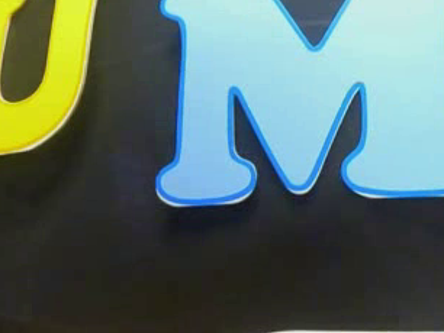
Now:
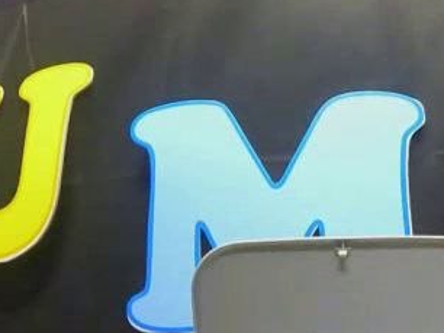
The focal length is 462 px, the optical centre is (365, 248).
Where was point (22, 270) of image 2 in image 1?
[49, 158]
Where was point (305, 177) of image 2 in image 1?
[345, 40]
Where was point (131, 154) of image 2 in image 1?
[161, 28]
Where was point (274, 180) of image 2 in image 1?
[313, 43]
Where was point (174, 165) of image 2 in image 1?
[208, 37]
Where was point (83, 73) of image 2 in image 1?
out of view
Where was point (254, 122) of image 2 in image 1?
out of view
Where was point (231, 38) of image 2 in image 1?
out of view
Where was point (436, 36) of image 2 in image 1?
out of view
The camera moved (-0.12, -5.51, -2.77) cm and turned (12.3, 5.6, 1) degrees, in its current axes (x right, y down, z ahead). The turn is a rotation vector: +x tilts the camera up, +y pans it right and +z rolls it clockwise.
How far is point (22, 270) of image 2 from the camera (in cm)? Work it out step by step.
Match in image 1: (49, 158)
Lens distortion: too large to triangulate
Estimated depth ≈ 48.2 cm
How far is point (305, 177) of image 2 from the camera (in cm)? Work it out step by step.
Match in image 1: (345, 40)
Lens distortion: too large to triangulate
Estimated depth ≈ 50.5 cm
